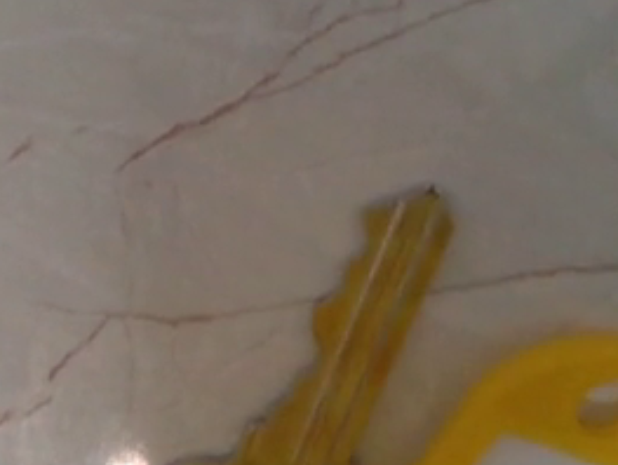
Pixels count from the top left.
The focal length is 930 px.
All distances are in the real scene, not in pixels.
The straight-line distance between pixel (142, 85) and pixel (36, 160) is 1.2 cm.
In camera coordinates, pixel (398, 38) has a depth of 7.1 cm.
Pixel (473, 153) and pixel (311, 62) sit about 1.5 cm from each other.
Relative to the camera, pixel (116, 268) sits at a depth of 8.1 cm.
In the real scene, pixel (473, 186) and pixel (116, 268) are separated by 3.1 cm, point to point.
In camera coordinates, pixel (311, 62) has a depth of 7.2 cm.
